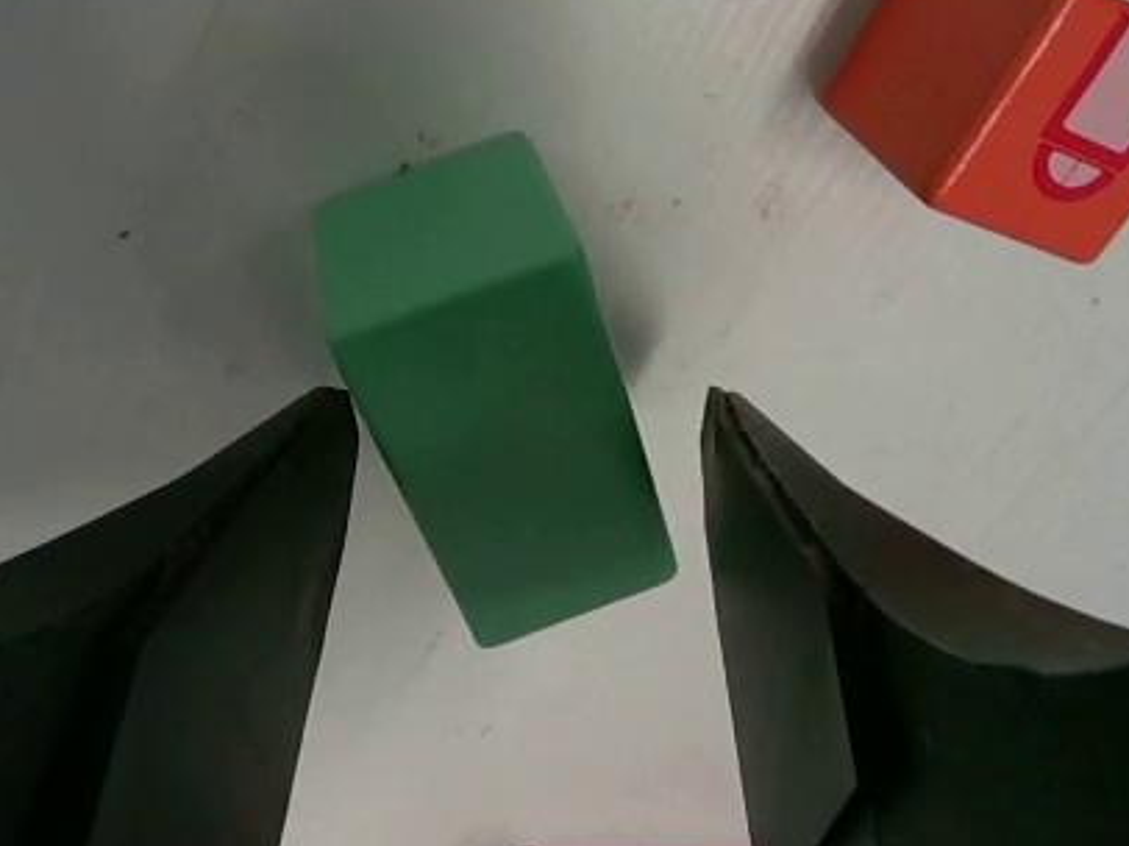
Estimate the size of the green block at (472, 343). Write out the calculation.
Actual size ≈ 6.3 cm
Edges: (411, 174), (572, 616)
Size in the image = √((572 − 411)² + (616 − 174)²) = 470 px
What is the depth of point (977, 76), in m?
0.122
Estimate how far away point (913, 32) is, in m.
0.132
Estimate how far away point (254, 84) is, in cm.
12.7
